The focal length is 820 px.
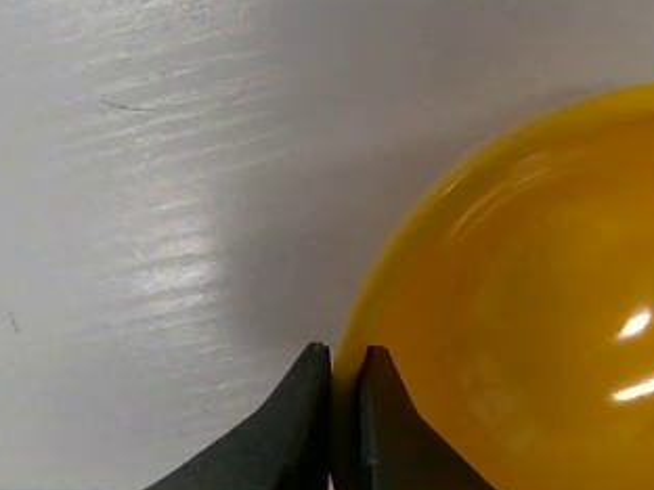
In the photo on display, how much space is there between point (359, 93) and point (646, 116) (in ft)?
0.204

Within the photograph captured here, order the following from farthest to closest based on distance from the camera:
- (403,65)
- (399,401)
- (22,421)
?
(22,421)
(403,65)
(399,401)

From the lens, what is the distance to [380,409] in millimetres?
109

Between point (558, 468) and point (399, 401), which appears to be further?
point (558, 468)

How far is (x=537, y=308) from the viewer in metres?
0.172

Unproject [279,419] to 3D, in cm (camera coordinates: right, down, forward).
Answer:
(-0.6, 2.3, 10.6)

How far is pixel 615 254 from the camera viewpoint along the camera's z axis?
169 mm

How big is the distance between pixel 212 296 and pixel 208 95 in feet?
0.145

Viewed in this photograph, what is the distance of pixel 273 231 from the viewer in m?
0.180

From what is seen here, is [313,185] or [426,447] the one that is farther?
[313,185]

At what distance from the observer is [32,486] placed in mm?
198

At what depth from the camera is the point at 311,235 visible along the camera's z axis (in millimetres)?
181

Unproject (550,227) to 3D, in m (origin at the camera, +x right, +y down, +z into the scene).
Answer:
(0.046, -0.004, 0.168)

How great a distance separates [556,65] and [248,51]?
2.53 inches

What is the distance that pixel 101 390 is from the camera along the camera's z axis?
0.626 ft

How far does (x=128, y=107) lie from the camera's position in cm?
17.1

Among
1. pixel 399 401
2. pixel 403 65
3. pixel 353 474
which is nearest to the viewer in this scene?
pixel 353 474

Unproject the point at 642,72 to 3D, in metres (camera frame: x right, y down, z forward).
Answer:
(0.067, -0.037, 0.172)

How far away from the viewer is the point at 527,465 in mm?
173

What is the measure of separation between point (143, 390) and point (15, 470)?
0.037m

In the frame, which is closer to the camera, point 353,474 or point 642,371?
point 353,474

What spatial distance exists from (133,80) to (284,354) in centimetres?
6.8
